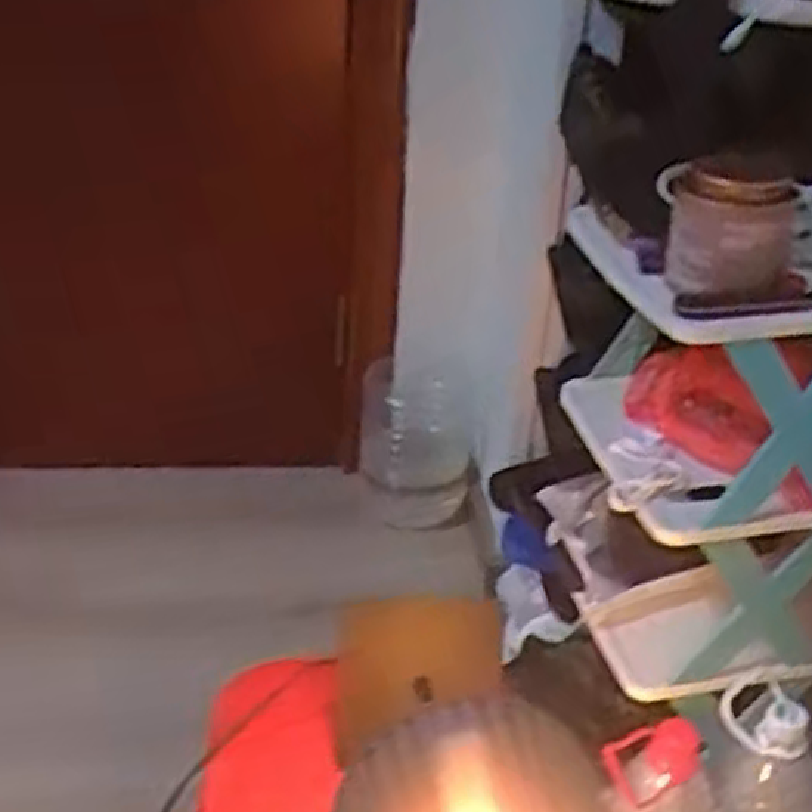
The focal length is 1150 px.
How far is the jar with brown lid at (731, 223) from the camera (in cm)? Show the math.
Edges: (729, 172), (729, 299)
True size ~ 9.4 cm
Size in the image = 299 - 172 = 127 px
Depth = focal length * true size / size in the image = 1150 * 9.4 / 127 = 85.1 cm
